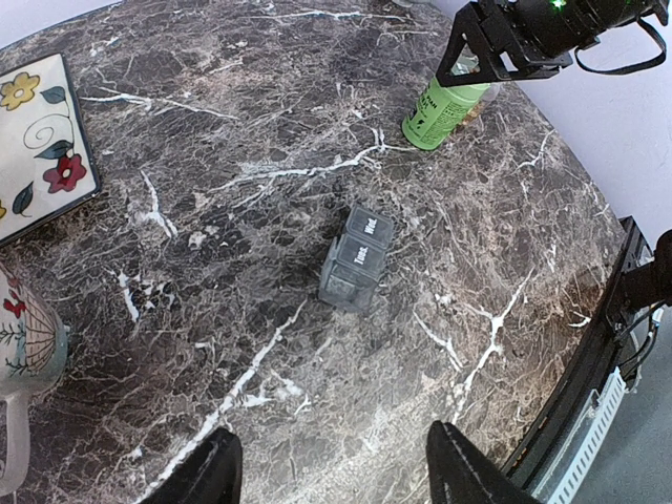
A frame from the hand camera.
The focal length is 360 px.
Determine whether the white patterned mug @ 34,336 is within 300mm of the end-effector fingertips. Yes or no? Yes.
Estimate the distance between the fingertips and the green bottle @ 442,107. No need to be exact. 328mm.
Shift needed to aim at the flowered tile @ 47,172, excluding any forward motion? No need to be exact. 242mm left / 53mm up.
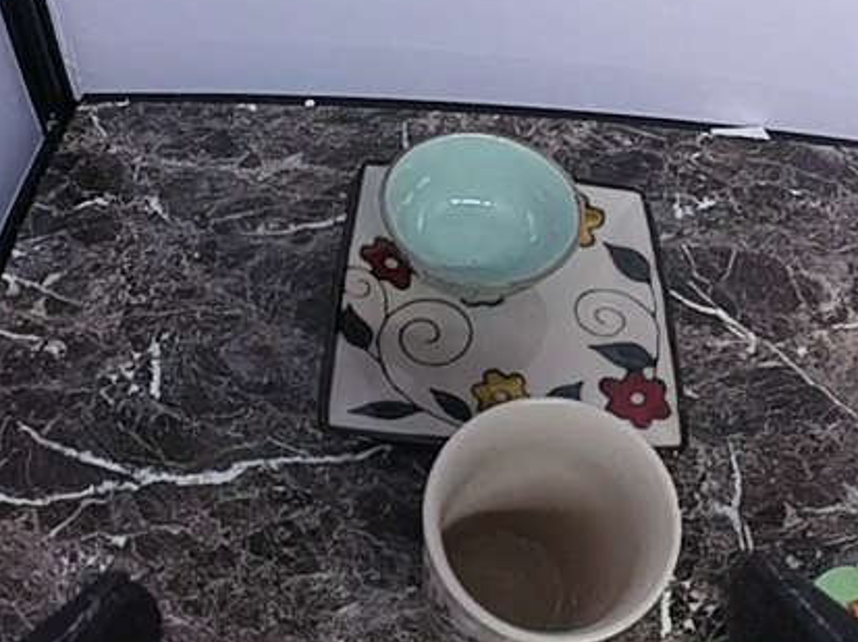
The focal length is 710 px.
Determine whether the flowered tile @ 420,360 is within 140mm of the end-effector fingertips. Yes or no? No.
Estimate the distance between the fingertips and the white mug @ 551,499. No need to be exact. 228mm.
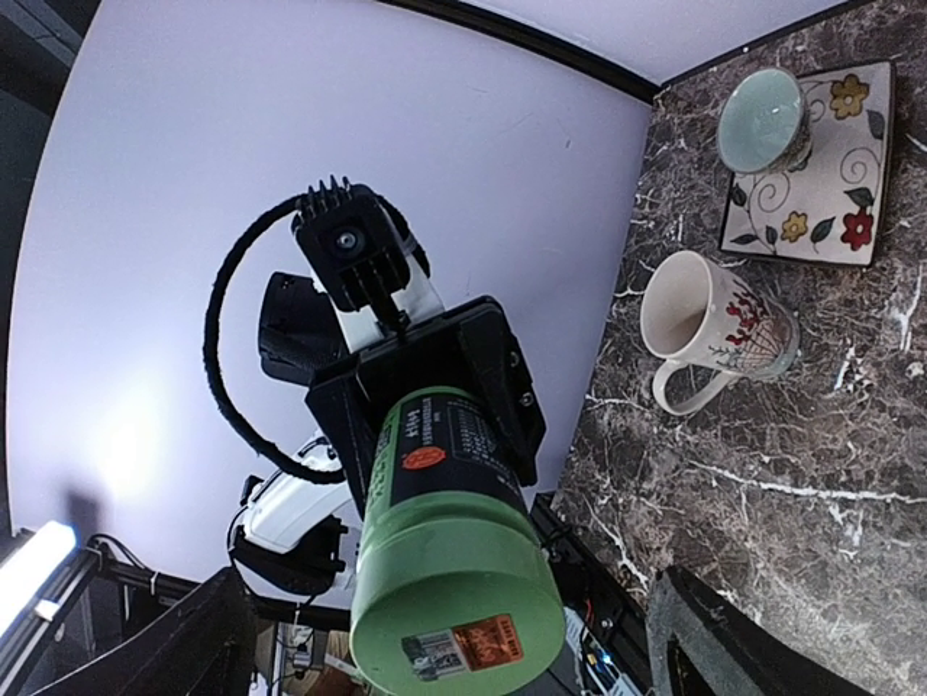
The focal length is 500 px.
Determine whether the white mug @ 758,334 is within 200mm of the end-effector fingertips. Yes or no? No.
